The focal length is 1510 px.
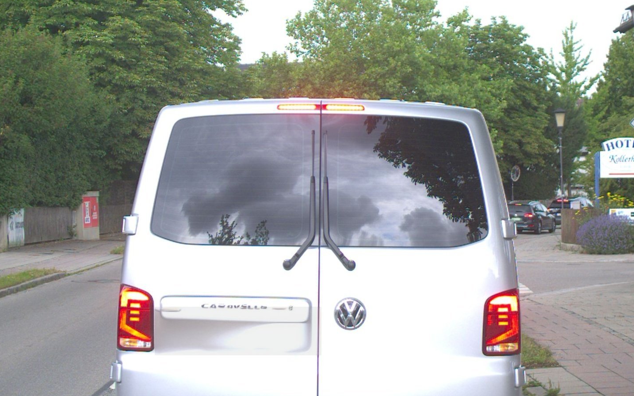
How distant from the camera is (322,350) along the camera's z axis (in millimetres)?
6325

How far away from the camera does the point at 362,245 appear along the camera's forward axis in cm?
637

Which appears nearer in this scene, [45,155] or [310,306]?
[310,306]

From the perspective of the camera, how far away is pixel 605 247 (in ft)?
122

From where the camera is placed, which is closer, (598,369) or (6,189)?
(598,369)

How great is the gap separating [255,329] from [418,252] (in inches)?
29.9

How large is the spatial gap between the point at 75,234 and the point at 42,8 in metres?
8.21

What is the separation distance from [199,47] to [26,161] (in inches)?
556

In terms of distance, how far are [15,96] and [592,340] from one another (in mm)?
24026

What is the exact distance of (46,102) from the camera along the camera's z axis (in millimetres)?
40127

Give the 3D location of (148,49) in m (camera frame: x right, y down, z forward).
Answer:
(-5.57, -4.89, 50.14)

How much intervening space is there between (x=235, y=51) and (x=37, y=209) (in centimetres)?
1403

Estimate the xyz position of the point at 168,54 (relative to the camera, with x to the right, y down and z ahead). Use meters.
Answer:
(-4.97, -4.79, 50.84)

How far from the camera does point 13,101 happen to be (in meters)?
36.8

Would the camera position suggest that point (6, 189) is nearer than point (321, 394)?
No

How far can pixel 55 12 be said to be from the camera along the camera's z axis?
50.1m

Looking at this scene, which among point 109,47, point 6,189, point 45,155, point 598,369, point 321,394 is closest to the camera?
point 321,394

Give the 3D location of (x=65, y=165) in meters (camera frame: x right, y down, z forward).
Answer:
(-7.29, -0.92, 43.96)

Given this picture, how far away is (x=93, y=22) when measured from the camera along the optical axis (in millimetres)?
49969

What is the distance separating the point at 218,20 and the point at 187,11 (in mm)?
5823

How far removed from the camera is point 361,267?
250 inches

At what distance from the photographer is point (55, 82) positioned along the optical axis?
3818 centimetres

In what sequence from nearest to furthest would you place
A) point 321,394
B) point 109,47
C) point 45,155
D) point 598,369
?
1. point 321,394
2. point 598,369
3. point 45,155
4. point 109,47
